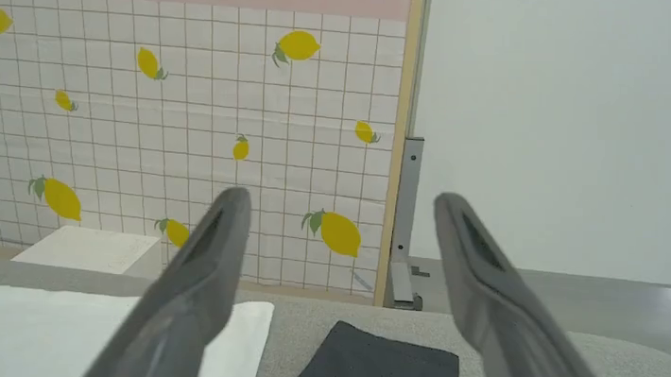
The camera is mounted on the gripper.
Comparing how far pixel (390, 182) and pixel (555, 212) are from the camera, the farther is pixel (555, 212).
Along the camera's viewing axis, pixel (368, 185) is 0.899 metres out.
The camera sees pixel (615, 77) at a depth of 0.977 metres.
Seen from the camera, pixel (650, 324) lies at a depth of 1.145 metres.
